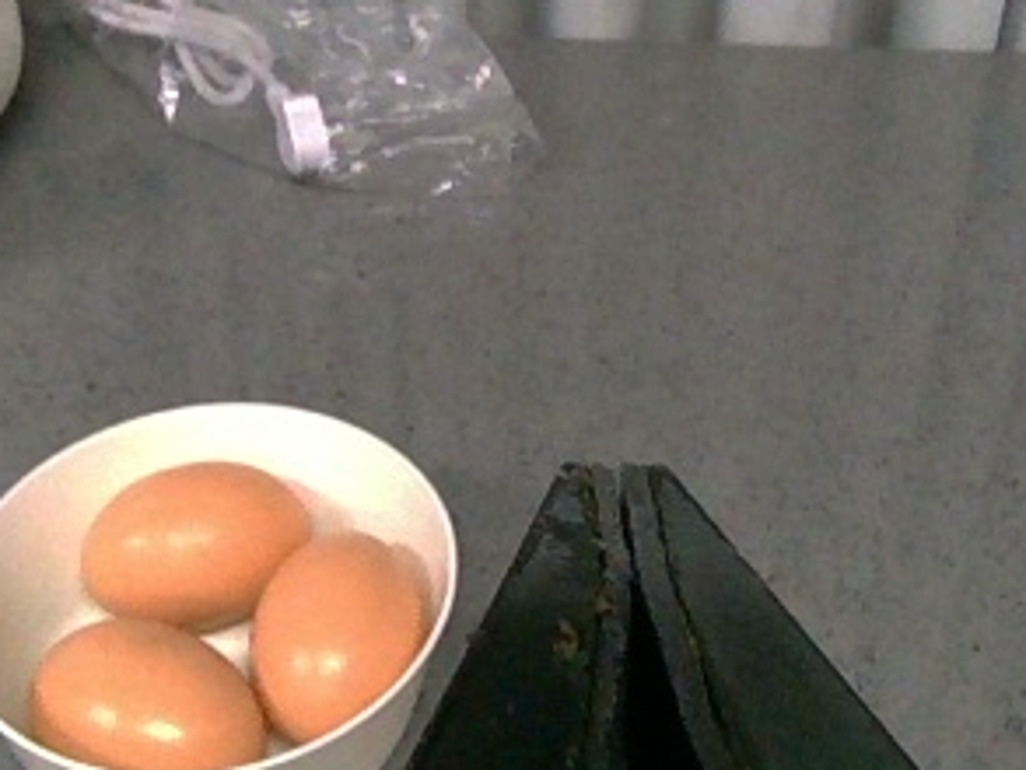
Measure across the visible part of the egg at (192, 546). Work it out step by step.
Actual size ~ 5.6 cm
Endpoints: (82, 546), (299, 546)
Size in pixels = 299 - 82 = 217 px
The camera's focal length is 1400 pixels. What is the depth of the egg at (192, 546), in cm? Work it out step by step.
Depth = focal length * actual size / size in pixels = 1400 * 5.6 / 217 = 36.1 cm
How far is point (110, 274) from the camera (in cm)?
53.1
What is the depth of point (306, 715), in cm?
31.5
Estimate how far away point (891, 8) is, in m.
0.753
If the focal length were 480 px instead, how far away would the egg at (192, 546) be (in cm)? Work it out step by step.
Depth = focal length * actual size / size in pixels = 480 * 5.6 / 217 = 12.4 cm
